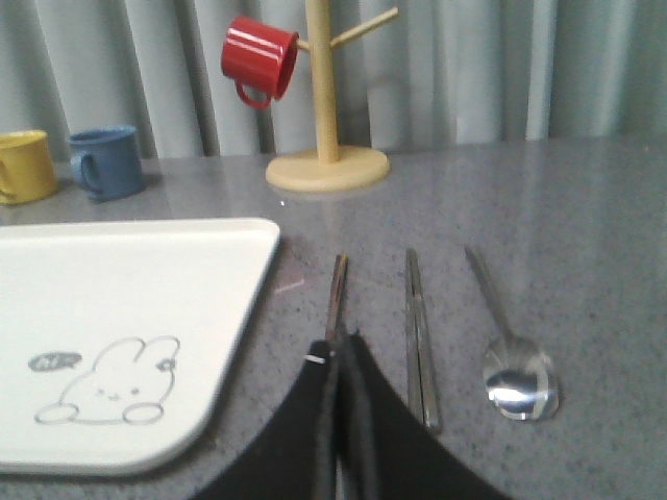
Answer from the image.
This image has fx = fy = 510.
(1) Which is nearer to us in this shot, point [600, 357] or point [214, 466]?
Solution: Point [214, 466].
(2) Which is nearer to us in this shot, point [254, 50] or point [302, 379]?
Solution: Point [302, 379].
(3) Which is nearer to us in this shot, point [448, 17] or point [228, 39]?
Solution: Point [228, 39].
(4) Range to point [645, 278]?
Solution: 34.9 cm.
